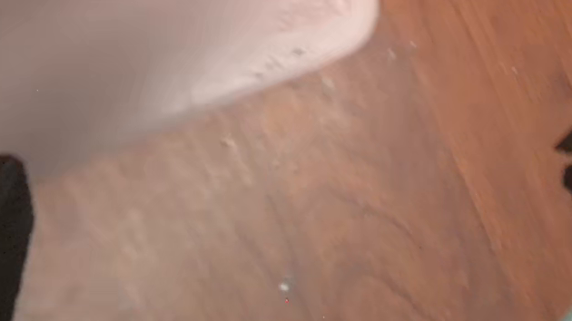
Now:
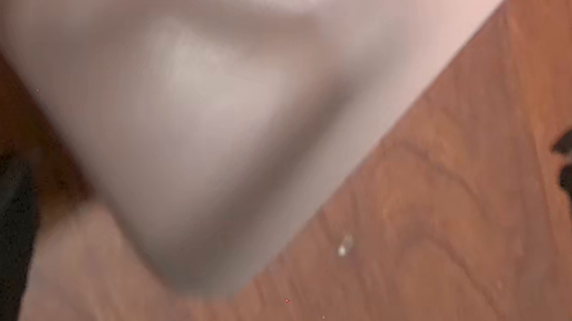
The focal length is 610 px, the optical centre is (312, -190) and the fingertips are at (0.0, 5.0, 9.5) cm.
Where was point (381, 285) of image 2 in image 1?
[326, 317]
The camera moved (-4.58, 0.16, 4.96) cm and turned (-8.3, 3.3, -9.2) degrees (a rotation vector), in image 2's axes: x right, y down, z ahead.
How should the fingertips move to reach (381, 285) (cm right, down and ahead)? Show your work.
Same point in image 1: (326, 317)
Lens distortion: small
Without the rotation = (326, 317) rotated by (8.3, -3.3, 9.2) degrees = (224, 178)
Shift in x = 224 - 381 = -157 px
Pixels from centre = 224 - 312 = -88 px
Depth = (focal length · move right - pixels from centre · move ahead) / shift = (610 · (-4.58) - (-88) · 4.96) / (-157) = (-2793.8 - (-436.48)) / (-157) = -2357.32 / (-157) = 15.0 cm
Right of the camera ≈ 1.7 cm
Down from the camera ≈ 11.0 cm
From the fingertips = (right, down, depth) - fingertips = (1.7, 11.0, 15.0) - (0.0, 5.0, 9.5) = (1.7, 6.0, 5.5) cm
Would the fingertips close on that exact spot? no
